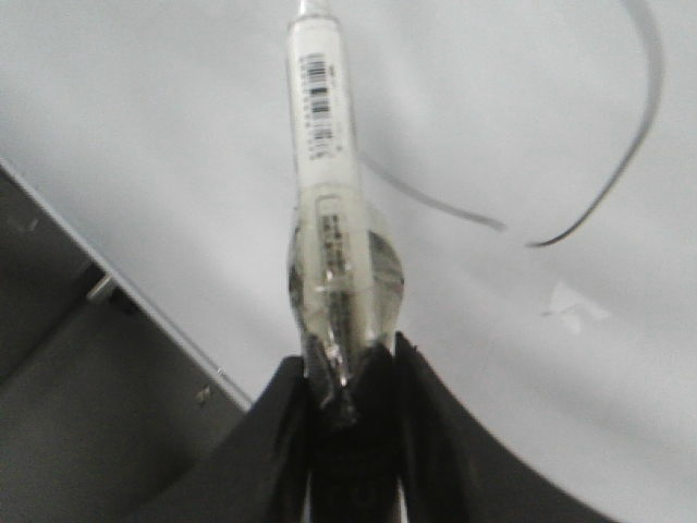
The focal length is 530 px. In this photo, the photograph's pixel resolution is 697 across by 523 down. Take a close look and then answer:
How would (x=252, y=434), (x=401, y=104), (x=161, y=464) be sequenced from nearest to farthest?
(x=252, y=434)
(x=401, y=104)
(x=161, y=464)

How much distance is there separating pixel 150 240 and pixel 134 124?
86 millimetres

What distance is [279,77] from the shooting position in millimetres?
226

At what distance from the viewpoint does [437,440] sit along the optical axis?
7.9 centimetres

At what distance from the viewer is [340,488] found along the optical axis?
0.068 metres

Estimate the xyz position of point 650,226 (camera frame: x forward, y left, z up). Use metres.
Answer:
(0.155, -0.087, 0.007)

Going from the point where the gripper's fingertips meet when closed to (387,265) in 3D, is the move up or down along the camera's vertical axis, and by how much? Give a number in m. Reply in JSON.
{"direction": "up", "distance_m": 0.028}

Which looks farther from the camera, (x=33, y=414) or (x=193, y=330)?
(x=33, y=414)

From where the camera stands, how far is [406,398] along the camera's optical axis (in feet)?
0.312

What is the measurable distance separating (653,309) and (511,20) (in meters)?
0.096

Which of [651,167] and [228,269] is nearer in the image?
[651,167]

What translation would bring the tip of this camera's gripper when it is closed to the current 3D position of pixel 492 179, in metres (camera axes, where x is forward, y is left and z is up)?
(0.064, -0.047, 0.055)

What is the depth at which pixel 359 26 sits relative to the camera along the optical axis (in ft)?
0.622

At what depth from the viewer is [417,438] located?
0.267ft

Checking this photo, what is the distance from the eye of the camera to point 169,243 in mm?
355

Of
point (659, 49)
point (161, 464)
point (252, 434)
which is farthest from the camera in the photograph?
point (161, 464)

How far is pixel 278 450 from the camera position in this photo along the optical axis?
76 millimetres

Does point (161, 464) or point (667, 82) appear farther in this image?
point (161, 464)

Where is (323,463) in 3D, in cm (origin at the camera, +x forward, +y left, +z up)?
(7.4, 0.3, -2.9)

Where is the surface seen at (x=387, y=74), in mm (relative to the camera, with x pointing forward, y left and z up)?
(191, -15, 62)

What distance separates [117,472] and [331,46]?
1.184m

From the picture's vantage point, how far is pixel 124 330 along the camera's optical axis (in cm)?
121.0

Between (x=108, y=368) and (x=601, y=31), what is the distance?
48.59 inches

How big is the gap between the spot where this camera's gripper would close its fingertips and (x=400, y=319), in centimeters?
12.5

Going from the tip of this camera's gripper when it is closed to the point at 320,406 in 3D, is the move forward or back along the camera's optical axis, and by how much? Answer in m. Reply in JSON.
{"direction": "back", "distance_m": 0.025}

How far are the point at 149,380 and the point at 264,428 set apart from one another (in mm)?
1171

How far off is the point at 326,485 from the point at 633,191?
129 millimetres
